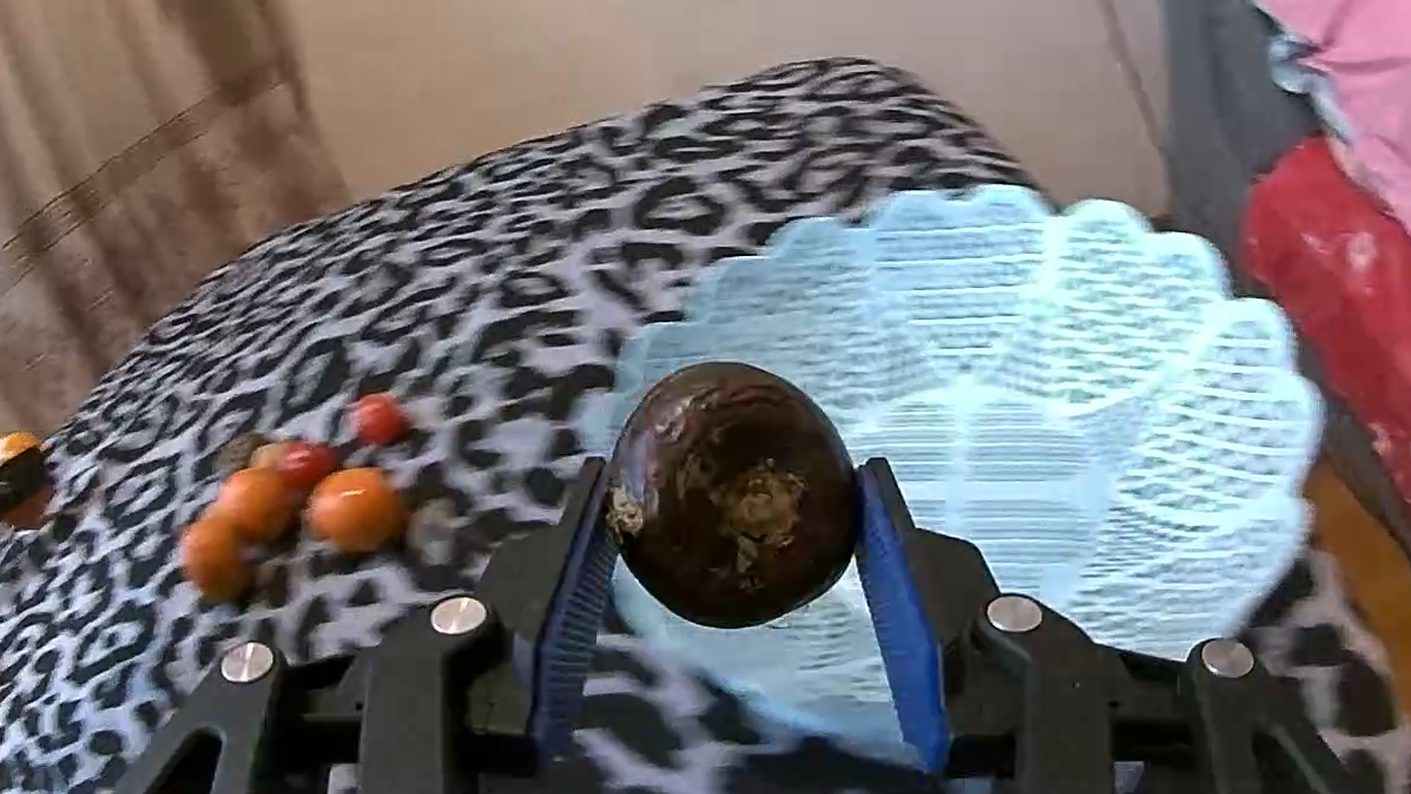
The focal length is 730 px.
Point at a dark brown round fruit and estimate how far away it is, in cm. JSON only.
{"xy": [734, 506], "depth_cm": 10.2}
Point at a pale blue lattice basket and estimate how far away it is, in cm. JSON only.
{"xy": [1068, 395], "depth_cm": 24.5}
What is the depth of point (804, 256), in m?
0.28
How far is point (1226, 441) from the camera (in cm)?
18.0
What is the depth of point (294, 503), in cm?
30.0
